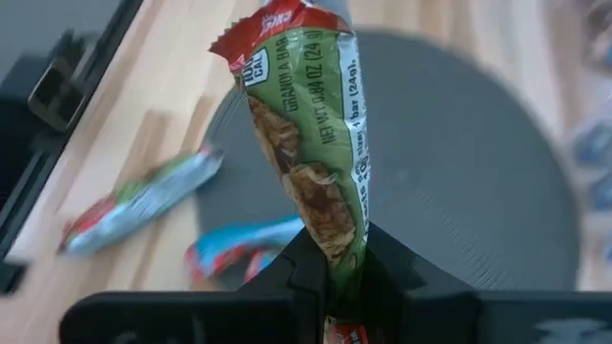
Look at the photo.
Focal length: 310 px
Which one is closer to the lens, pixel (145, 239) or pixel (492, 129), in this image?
Pixel (145, 239)
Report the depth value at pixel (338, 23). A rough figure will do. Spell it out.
Sixty-nine millimetres
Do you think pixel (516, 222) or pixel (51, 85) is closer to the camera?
Pixel (51, 85)
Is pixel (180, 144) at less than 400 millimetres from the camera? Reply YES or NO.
YES
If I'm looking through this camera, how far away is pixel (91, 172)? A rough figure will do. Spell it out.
Two hundred sixty-five millimetres
